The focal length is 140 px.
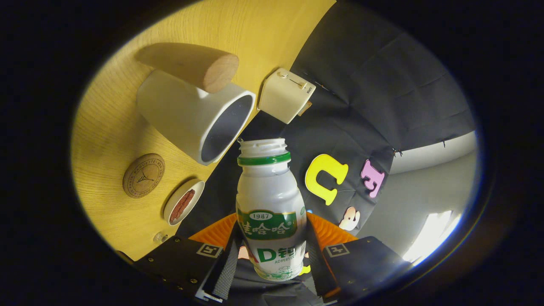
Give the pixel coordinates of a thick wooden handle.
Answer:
[191,63]

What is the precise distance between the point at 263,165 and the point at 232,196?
67.3cm

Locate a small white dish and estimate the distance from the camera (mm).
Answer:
(183, 207), 304 mm

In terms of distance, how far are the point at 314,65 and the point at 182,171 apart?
95.1 centimetres

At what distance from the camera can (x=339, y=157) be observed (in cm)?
81.1

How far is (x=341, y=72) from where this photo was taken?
0.634m

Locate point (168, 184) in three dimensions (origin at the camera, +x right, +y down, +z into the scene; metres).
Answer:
(-0.227, 0.064, 0.229)

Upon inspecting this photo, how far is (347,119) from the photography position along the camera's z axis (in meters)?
0.848

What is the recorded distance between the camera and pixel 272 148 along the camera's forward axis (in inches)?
3.57

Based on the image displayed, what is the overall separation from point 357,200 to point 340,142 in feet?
1.609

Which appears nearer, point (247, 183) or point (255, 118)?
point (247, 183)

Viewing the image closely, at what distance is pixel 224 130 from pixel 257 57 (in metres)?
0.267

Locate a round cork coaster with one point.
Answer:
(144,175)

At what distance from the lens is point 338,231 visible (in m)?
0.088

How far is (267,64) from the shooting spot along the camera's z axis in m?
0.313

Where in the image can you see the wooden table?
(110, 127)

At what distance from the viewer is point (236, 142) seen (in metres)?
0.707

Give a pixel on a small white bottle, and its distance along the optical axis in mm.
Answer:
(270, 199), 88 mm

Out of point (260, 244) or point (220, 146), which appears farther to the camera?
point (220, 146)

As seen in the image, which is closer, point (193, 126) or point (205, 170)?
point (193, 126)

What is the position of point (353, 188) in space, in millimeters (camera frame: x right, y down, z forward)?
(536, 234, 819)

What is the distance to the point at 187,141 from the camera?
70 mm

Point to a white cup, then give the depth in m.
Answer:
(193,116), 0.063 m
